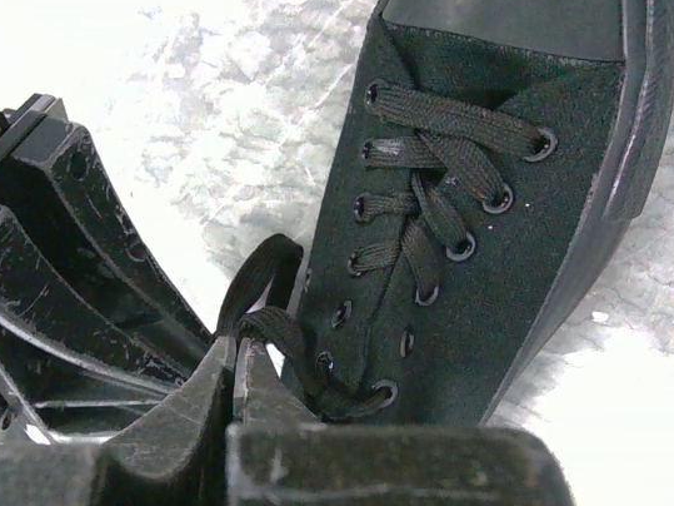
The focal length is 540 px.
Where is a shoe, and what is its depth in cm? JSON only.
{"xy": [498, 154], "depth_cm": 14.3}
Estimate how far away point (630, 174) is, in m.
0.138
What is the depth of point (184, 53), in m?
0.249
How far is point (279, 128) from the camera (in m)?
0.228
